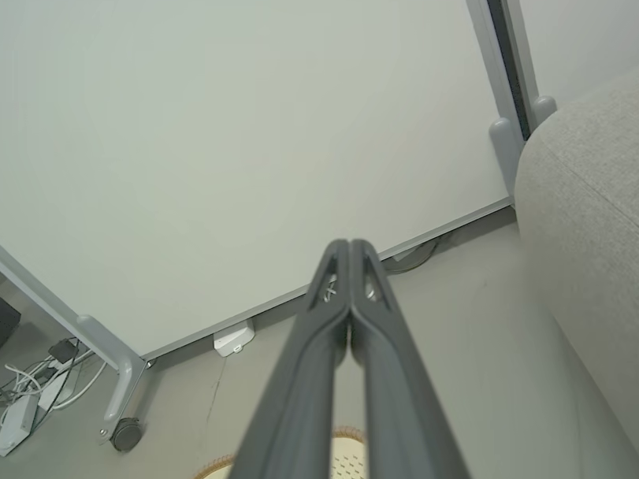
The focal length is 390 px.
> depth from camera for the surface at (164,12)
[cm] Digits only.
56.7
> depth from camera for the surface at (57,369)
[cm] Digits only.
128.2
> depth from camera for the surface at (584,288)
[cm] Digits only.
30.1
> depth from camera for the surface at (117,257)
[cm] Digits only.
80.4
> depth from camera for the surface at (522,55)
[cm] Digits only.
59.3
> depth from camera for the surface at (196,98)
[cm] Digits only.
63.3
